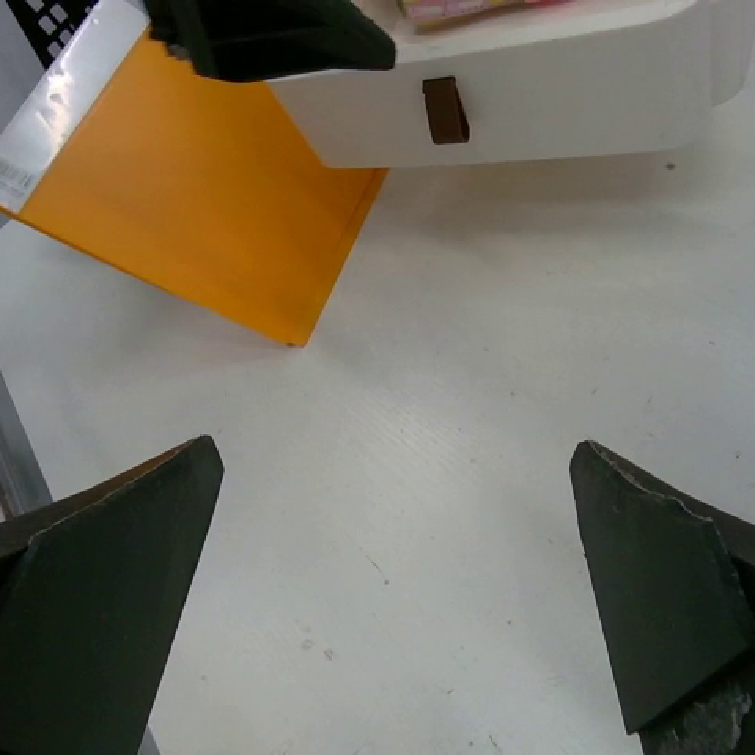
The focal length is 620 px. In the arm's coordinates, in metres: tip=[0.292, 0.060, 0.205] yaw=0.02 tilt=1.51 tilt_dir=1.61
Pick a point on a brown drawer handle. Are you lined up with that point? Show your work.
Brown drawer handle: pixel (445, 114)
Going straight down, the gripper lands at: (545, 636)
Error right in the picture: about -0.004 m
Error up in the picture: about 0.253 m
Picture right, in the arm's axes = (cos(yaw), sin(yaw)) = (cos(0.02), sin(0.02)) = (1.000, 0.020)
Picture up, in the arm's axes = (-sin(yaw), cos(yaw)) = (-0.020, 1.000)
Move = error right * picture right + error up * picture up = -0.004 * (1.000, 0.020) + 0.253 * (-0.020, 1.000) = (-0.009, 0.253) m
New position = tip + move = (0.292, 0.060) + (-0.009, 0.253) = (0.283, 0.313) m
Distance to move = sqrt((-0.009)^2 + 0.253^2) = 0.253 m
Lined up (within 0.02 m)? 0.253 >= 0.02, so no
